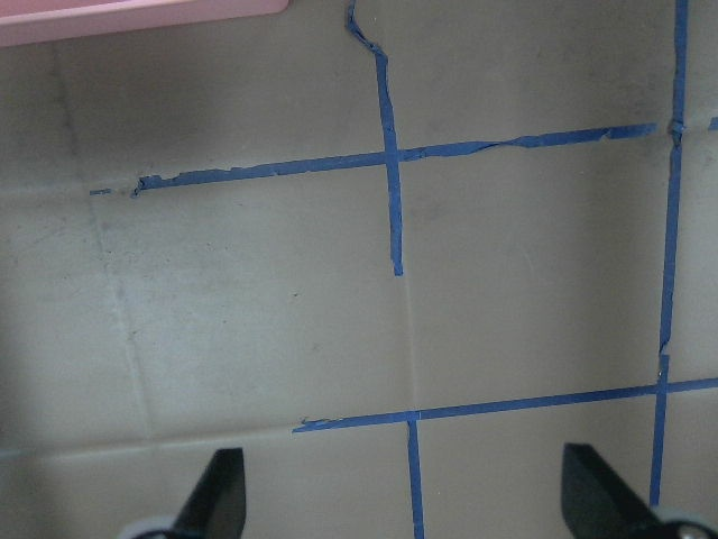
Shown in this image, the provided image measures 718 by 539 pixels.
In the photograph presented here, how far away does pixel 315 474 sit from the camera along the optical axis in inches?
19.84

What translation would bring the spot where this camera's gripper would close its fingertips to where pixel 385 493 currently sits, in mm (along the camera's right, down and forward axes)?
(8, 165, 353)

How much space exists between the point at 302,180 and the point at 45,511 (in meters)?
0.414

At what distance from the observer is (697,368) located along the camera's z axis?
48.8cm

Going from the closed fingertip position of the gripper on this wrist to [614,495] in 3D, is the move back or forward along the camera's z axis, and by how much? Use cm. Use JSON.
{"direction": "back", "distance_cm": 4.3}

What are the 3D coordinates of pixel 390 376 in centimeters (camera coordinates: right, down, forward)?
(2.3, 10.2, 48.0)

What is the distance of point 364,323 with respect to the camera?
46.7 cm

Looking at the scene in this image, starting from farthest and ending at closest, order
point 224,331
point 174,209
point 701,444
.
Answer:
1. point 701,444
2. point 224,331
3. point 174,209

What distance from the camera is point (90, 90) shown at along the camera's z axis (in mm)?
409

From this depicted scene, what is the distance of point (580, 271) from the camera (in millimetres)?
460

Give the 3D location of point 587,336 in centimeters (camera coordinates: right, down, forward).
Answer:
(20.3, 6.5, 47.6)

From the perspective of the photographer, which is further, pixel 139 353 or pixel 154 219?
pixel 139 353

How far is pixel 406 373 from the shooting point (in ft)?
1.575

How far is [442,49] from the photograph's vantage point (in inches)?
16.14

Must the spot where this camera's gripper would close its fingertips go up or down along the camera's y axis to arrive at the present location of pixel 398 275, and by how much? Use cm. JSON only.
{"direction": "up", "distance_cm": 5.2}

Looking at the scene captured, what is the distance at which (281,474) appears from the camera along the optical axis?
503 mm

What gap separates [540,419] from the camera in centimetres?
49.7

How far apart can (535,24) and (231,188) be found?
277 mm

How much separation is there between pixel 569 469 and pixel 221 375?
38.6cm

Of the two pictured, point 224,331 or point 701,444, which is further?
point 701,444

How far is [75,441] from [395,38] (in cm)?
46.1

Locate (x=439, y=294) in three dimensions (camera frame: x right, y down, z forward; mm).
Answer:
(65, 26, 462)

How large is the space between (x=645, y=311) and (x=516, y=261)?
13.2 centimetres

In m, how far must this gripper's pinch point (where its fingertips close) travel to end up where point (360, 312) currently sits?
0.305

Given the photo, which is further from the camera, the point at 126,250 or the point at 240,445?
the point at 240,445

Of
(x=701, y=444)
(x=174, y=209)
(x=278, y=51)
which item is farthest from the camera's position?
(x=701, y=444)

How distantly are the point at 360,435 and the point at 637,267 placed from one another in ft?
0.971
